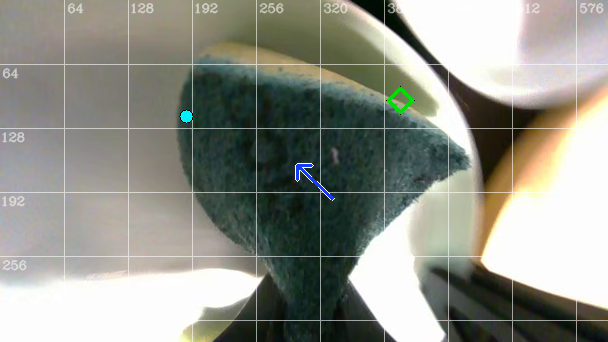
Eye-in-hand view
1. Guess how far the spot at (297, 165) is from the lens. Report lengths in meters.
0.072
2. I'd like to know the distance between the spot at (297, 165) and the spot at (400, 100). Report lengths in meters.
0.044
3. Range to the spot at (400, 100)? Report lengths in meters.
0.095
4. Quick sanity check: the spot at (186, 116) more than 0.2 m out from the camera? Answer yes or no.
no
